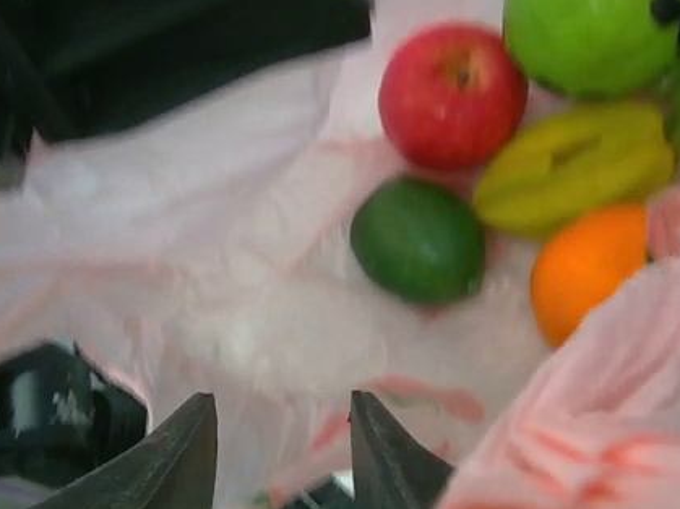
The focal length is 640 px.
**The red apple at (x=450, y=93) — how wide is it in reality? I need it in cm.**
7.1

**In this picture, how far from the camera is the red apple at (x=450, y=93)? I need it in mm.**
318

